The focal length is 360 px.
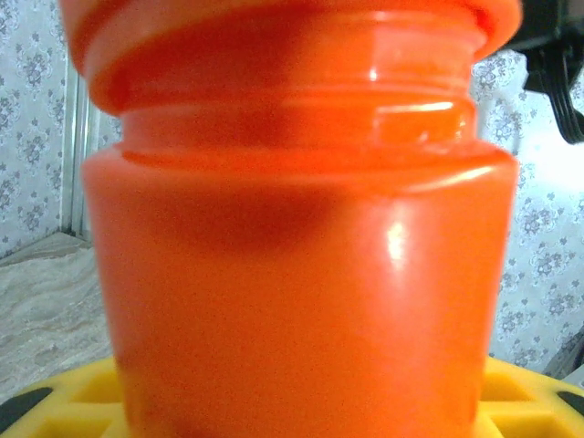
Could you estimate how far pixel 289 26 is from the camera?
42 mm

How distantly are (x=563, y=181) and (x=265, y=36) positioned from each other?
2.270 ft

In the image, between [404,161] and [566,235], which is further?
[566,235]

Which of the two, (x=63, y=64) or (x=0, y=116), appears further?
(x=63, y=64)

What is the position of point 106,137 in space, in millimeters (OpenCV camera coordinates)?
(-363, -157, 678)

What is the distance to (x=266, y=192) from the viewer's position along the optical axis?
0.042 metres

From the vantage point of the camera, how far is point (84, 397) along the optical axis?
2.46 inches

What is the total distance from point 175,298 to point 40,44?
0.688m

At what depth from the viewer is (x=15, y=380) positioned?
40.8cm

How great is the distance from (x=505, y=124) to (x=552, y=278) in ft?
1.015

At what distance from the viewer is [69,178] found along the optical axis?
0.691 m

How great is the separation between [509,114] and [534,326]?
40.8cm

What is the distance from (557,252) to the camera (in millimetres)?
615

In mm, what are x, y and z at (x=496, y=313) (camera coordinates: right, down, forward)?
(378, 177, 670)

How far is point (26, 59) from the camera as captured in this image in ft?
1.751

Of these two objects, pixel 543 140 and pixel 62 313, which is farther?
pixel 543 140

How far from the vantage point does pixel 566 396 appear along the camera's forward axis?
0.060m

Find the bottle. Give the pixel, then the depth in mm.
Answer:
(301, 255), 43 mm
